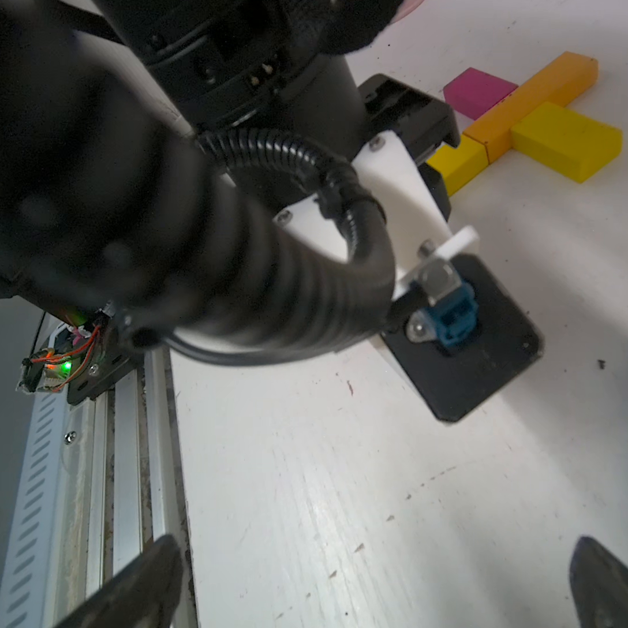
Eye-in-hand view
### camera to the magenta block near (477, 91) distance pls
Give it in centimetres. Digits only.
29.8

### What is the distance between the camera and the short yellow block near (569, 142) in centimetres? Digits only.
23.1

### Could you tell me how far apart the magenta block near (477, 91) and the short yellow block near (569, 142) really are in centimetres? Digits only.
10.2

### What's the distance to the long orange block near (557, 84) from the camera position in centimetres? Digits only.
26.0

